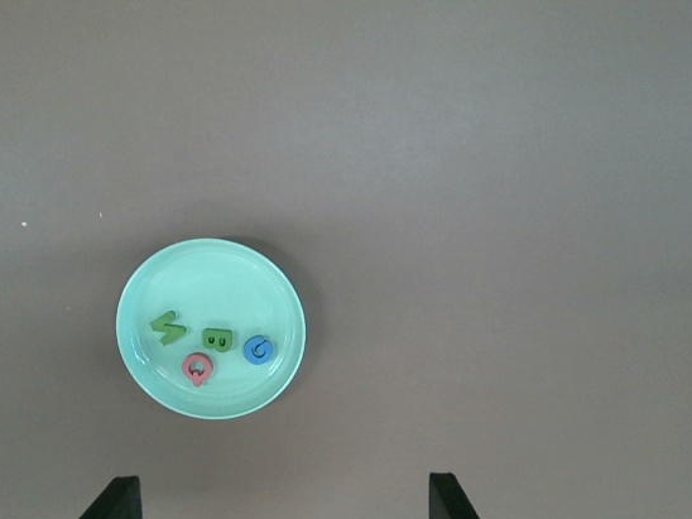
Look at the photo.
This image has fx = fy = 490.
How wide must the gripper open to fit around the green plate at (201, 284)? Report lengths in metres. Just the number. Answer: 0.198
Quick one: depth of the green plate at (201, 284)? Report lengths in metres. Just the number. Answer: 0.523
